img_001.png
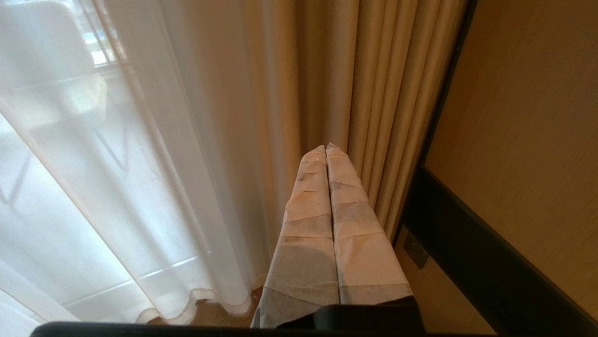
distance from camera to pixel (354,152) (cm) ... 56.7
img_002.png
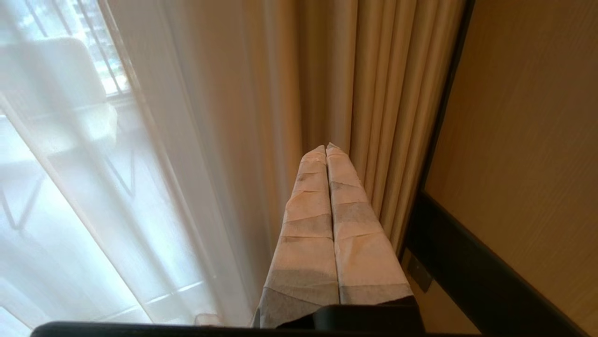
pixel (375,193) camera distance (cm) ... 66.6
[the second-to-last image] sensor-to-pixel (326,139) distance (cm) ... 56.9
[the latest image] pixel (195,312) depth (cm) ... 91.5
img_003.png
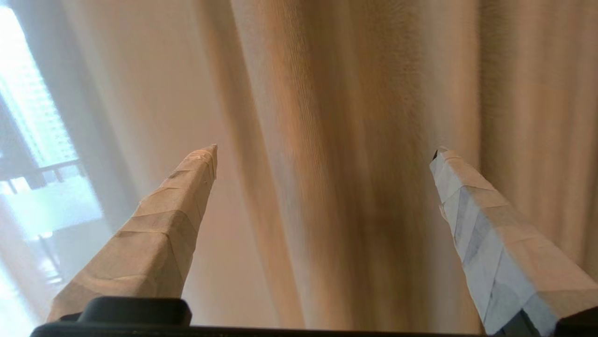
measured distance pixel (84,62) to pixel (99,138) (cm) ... 5.6
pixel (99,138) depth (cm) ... 23.1
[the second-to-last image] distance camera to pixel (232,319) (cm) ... 95.4
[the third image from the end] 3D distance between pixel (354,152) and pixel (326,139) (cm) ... 5.8
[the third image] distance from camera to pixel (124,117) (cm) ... 22.2
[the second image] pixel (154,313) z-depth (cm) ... 83.8
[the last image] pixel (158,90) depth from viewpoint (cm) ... 21.9
